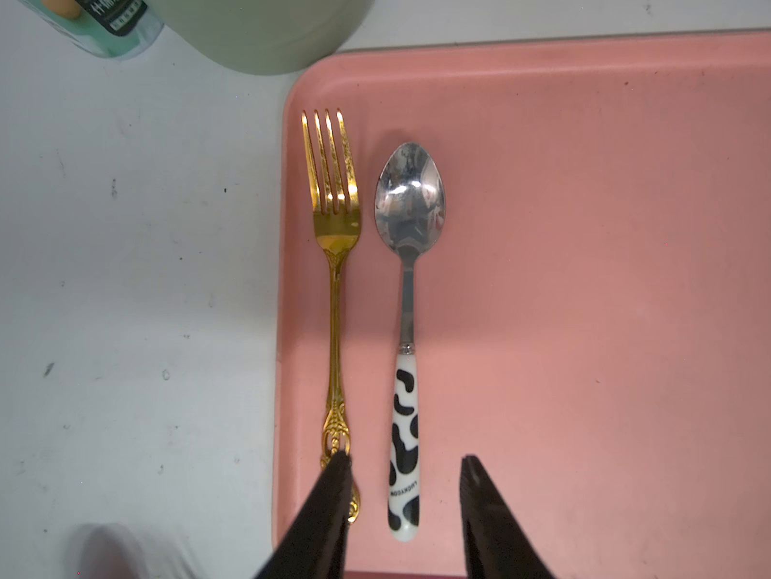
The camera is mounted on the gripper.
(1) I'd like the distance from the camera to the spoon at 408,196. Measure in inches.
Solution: Roughly 6.5 in from the viewpoint.
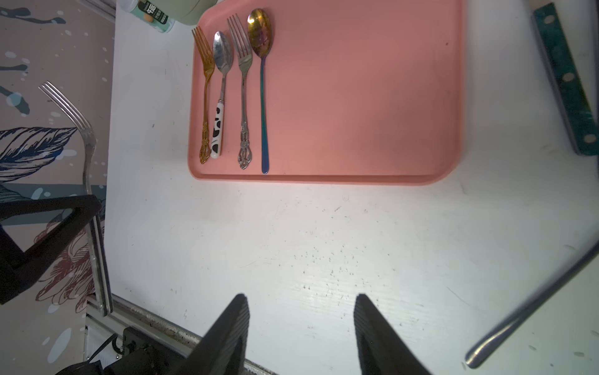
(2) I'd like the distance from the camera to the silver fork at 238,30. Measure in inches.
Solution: Roughly 12.6 in from the viewpoint.
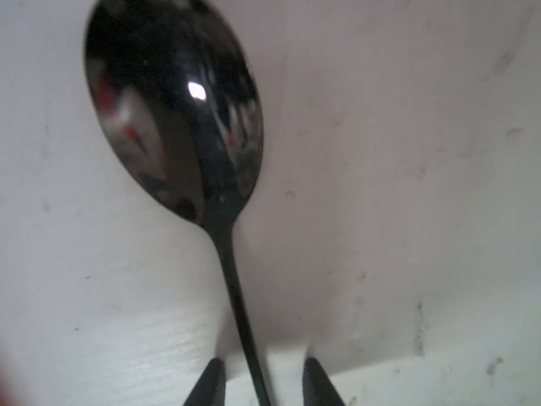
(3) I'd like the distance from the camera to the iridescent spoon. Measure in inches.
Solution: Roughly 2.6 in from the viewpoint.
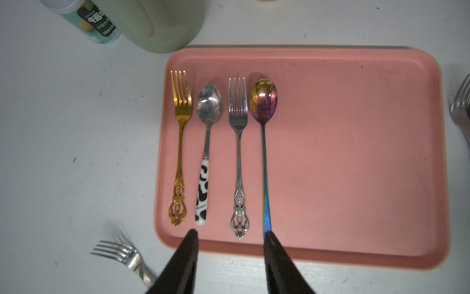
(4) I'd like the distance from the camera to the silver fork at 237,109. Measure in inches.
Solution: Roughly 9.5 in from the viewpoint.
